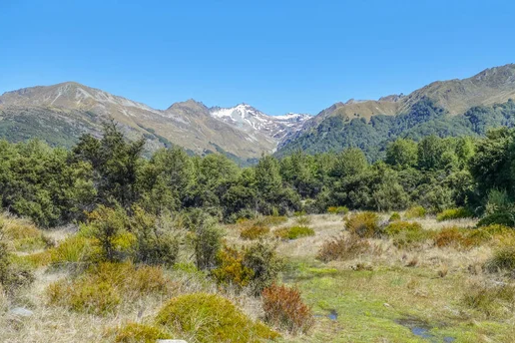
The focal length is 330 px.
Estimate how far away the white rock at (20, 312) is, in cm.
503.1
